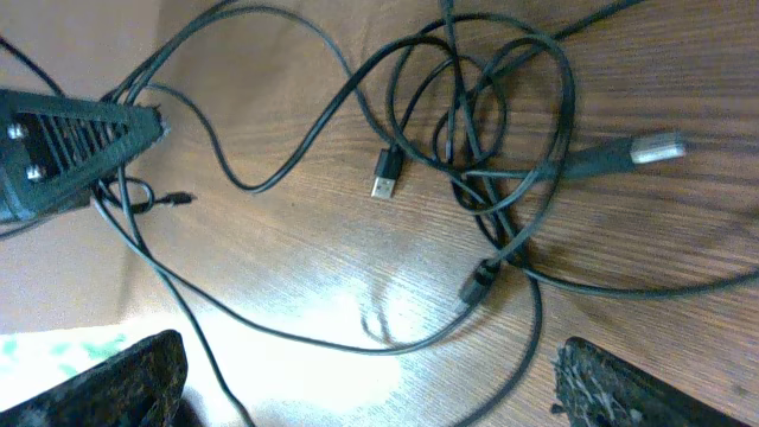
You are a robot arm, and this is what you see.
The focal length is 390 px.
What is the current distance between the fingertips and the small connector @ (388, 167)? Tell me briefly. The gap from the gripper tips to the small connector @ (388, 167) is around 15.3 cm.
